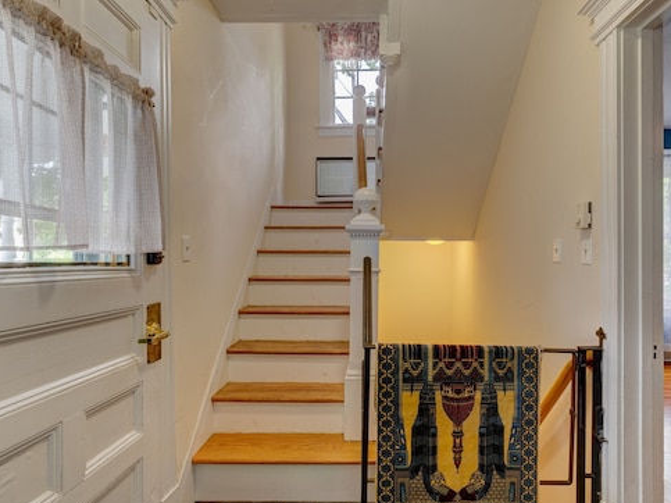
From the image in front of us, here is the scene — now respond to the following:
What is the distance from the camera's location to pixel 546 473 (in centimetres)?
207

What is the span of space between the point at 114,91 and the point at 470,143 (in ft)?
7.14

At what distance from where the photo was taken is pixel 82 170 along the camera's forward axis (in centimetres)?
116

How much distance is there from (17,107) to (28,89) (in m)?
0.06

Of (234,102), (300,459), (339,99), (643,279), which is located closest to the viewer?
(643,279)

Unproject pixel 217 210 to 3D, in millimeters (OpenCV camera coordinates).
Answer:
(-659, -229, 2420)

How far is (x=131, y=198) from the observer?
1.42m

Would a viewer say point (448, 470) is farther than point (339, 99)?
No

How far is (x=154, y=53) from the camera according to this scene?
1688 millimetres

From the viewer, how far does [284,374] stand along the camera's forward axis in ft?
7.99

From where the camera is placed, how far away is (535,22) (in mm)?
2206

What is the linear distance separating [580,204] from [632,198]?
0.85 feet

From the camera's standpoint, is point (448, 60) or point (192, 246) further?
point (448, 60)

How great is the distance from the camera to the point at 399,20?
2.26 m

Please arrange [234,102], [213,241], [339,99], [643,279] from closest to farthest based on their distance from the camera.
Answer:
[643,279], [213,241], [234,102], [339,99]

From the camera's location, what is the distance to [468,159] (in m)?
2.91

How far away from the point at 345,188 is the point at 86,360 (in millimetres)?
4022

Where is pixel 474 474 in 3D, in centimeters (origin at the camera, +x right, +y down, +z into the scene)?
(52, 84, 151)

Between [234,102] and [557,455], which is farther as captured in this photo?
[234,102]

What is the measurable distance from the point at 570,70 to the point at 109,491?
2.40 metres

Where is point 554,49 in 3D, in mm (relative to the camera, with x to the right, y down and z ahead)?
(1058, -970, 1963)

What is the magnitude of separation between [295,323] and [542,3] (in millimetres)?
2268

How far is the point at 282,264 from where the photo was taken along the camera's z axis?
324 cm
